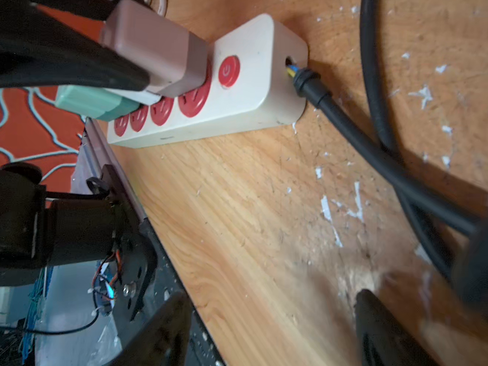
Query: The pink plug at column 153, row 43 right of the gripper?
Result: no
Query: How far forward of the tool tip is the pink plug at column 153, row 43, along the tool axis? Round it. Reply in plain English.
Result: In the pointing direction, the distance still to close between the jaws and the pink plug at column 153, row 43 is 0.06 metres.
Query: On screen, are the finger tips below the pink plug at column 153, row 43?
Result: Yes.
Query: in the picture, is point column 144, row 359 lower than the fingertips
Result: Yes.
